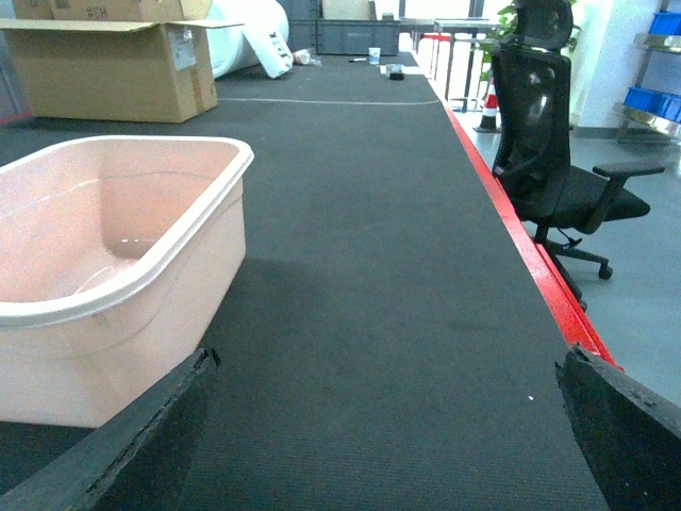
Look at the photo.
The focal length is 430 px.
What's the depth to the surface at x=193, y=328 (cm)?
38.9 centimeters
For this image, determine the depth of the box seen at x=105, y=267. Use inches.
21.0 inches
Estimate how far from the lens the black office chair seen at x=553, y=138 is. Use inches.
58.0 inches
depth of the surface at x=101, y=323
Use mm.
255 millimeters
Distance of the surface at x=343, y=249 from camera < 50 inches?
yes
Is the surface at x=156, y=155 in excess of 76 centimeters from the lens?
no
